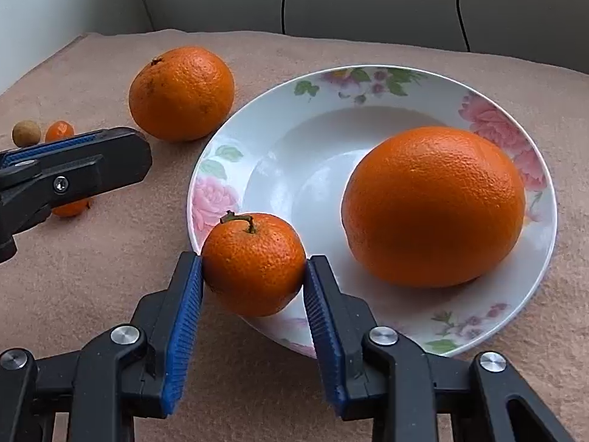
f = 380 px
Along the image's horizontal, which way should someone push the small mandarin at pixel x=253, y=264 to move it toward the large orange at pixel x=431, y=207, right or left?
right
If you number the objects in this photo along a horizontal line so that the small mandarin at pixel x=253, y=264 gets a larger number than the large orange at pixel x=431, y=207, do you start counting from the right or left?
right
